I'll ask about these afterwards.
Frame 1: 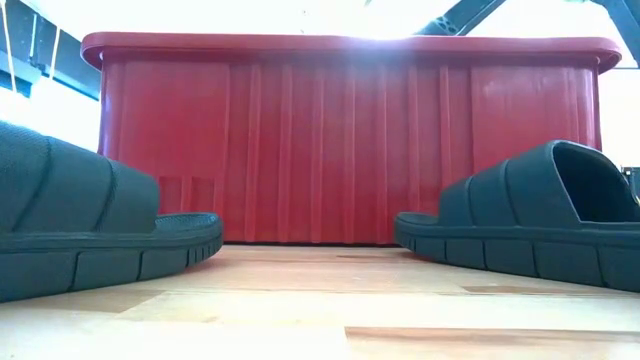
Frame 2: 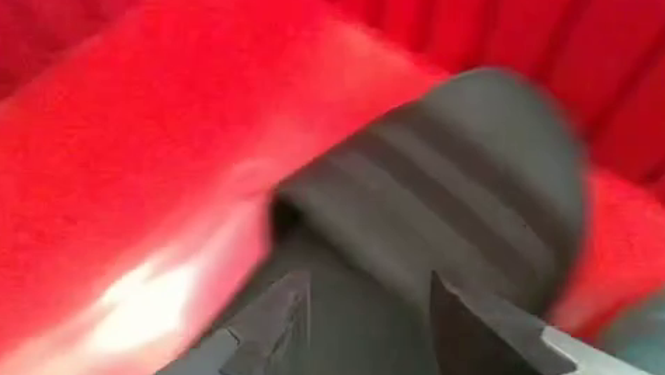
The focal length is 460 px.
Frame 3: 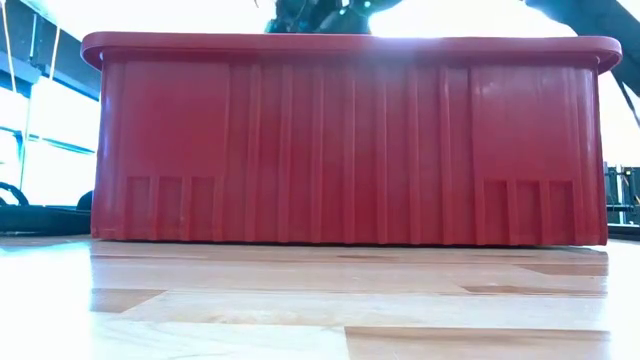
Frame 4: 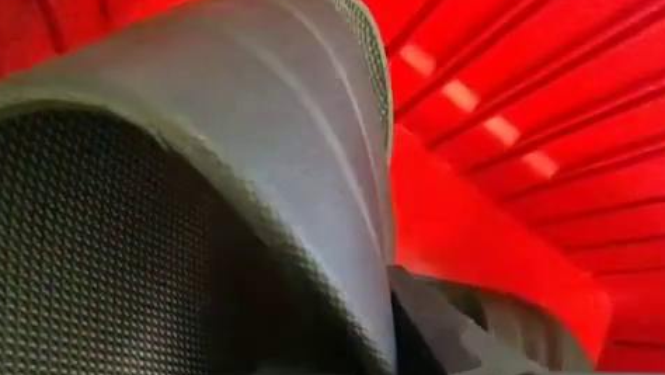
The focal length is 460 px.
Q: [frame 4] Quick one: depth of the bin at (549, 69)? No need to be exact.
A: 0.22 m
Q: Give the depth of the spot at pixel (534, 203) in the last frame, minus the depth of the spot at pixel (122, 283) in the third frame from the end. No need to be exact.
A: 0.10 m
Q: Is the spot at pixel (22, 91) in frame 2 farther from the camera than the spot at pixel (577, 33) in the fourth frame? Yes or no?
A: Yes
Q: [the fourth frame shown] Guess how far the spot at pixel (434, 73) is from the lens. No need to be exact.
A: 0.26 m
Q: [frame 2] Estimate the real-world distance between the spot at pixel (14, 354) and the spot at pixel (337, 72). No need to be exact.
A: 0.20 m
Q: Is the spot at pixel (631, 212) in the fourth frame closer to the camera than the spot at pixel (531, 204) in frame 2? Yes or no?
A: No
